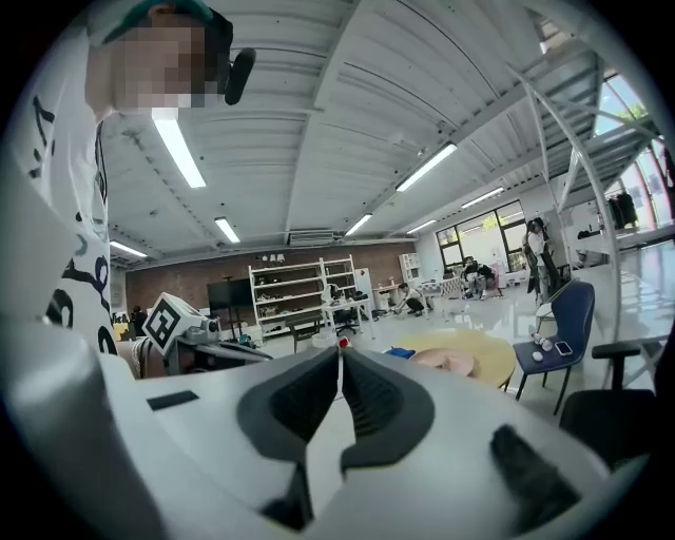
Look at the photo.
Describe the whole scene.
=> A gripper with dark jaws is in the foreground, and a person in a white top with black markings stands close by on the left. Beyond it is a bright room with a pale ribbed ceiling, strip lights, white shelves, tables and chairs. A few other people are further back, near the windows and tables.
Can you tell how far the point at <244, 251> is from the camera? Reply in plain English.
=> Maybe 442cm.
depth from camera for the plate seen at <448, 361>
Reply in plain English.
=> Its depth is about 50cm.
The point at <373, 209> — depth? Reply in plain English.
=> It's roughly 370cm from the lens.
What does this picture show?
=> A fisheye view past a dark two-jawed gripper into a large indoor workspace with shelves, tables, chairs and several people.
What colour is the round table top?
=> The round table top is yellow.
